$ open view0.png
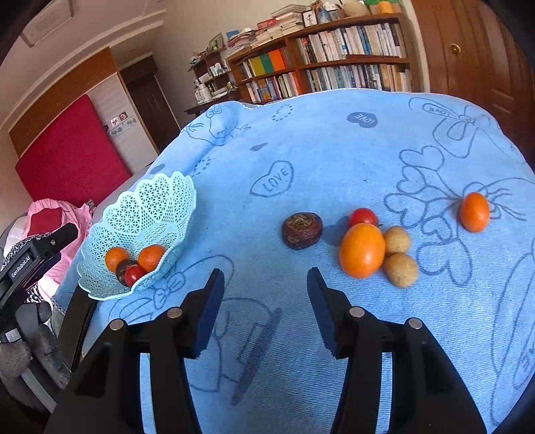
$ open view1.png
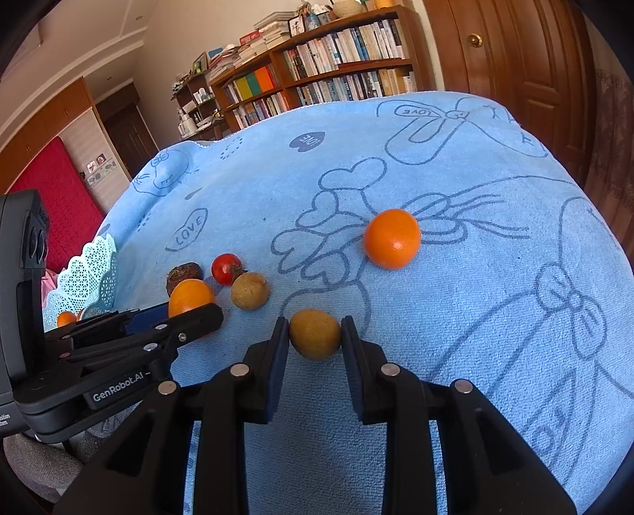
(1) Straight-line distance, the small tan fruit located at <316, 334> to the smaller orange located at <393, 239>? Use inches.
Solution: 2.9 inches.
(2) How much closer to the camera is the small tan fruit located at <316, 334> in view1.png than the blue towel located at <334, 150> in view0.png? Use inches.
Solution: 6.8 inches.
